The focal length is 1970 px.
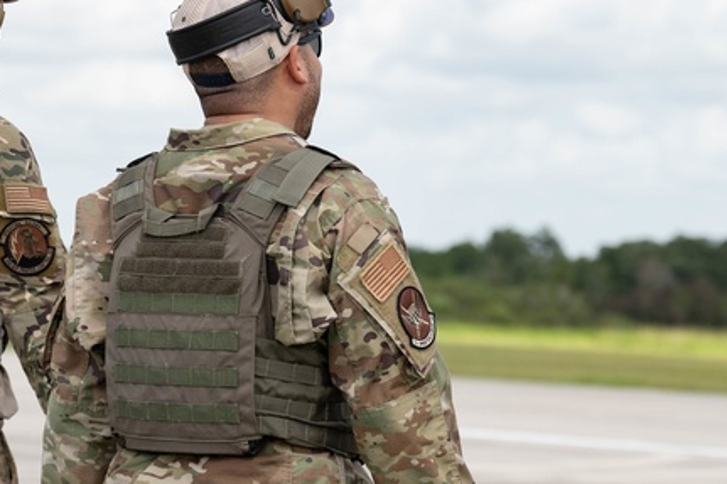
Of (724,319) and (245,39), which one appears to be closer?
(245,39)

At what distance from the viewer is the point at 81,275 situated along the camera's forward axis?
15.8 feet

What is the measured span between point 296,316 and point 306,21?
0.76 meters

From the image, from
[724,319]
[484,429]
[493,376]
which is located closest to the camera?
[484,429]

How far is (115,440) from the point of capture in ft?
15.7

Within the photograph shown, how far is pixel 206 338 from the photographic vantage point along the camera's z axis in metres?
4.49

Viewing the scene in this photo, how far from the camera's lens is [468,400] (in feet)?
76.0

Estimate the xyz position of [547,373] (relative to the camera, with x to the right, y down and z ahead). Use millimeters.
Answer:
(2721, 1943, 29323)

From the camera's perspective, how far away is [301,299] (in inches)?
174

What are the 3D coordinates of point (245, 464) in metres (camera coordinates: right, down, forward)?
(-0.27, 0.51, 4.50)

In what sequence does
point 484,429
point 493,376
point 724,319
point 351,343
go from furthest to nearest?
point 724,319, point 493,376, point 484,429, point 351,343

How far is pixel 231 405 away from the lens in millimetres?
4464

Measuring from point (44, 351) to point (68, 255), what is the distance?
0.26m

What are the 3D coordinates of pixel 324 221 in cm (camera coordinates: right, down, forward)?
(-9, -5, 446)

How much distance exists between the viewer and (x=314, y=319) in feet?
14.5

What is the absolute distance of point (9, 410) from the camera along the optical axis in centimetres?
551

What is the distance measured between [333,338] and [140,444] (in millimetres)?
529

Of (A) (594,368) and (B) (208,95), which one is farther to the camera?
(A) (594,368)

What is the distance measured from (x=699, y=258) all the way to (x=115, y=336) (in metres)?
42.2

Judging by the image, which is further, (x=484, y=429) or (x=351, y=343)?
(x=484, y=429)

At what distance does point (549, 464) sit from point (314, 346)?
12.8 m

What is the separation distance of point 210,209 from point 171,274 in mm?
175

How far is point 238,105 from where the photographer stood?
4.71 m
